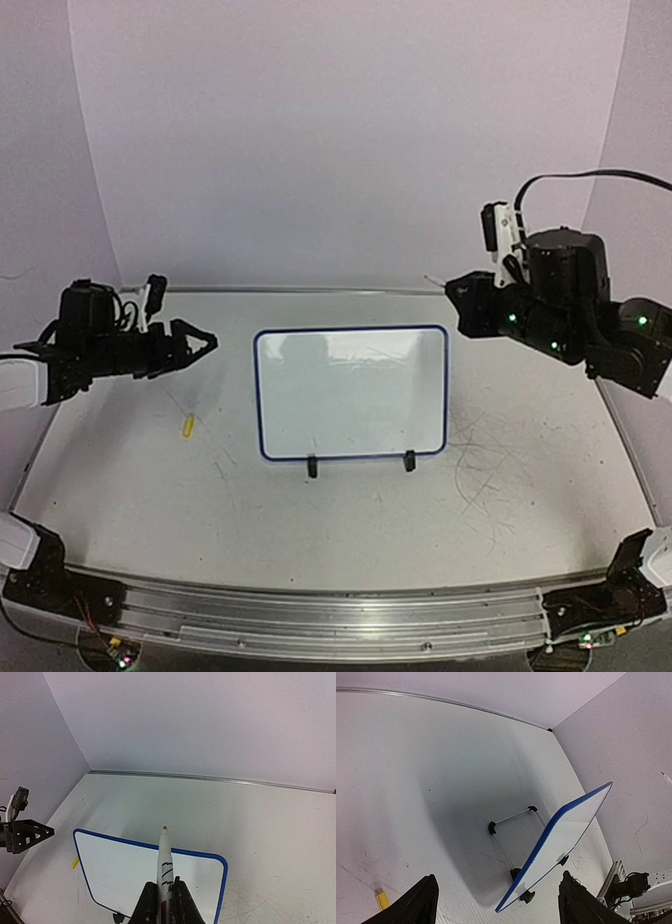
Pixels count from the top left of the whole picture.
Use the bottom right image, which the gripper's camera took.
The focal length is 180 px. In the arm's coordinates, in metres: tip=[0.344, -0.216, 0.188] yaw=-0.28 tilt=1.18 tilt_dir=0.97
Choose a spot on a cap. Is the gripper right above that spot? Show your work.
Cap: at (382, 899)
Where the gripper would land: (419, 891)
Gap right in the image: about -0.051 m
Gap up in the image: about -0.024 m
Image right, in the arm's axes = (cos(yaw), sin(yaw)) = (cos(-0.28), sin(-0.28)) = (0.961, -0.276)
Image up, in the arm's axes = (-sin(yaw), cos(yaw)) = (0.276, 0.961)
Move = gap right * image right + gap up * image up = -0.051 * (0.961, -0.276) + (-0.024) * (0.276, 0.961) = (-0.056, -0.009) m
New position = tip + move = (0.344, -0.216) + (-0.056, -0.009) = (0.288, -0.225) m
Length of the move = sqrt((-0.056)^2 + (-0.009)^2) = 0.057 m
Lined up (within 0.02 m)? 0.057 >= 0.02, so no
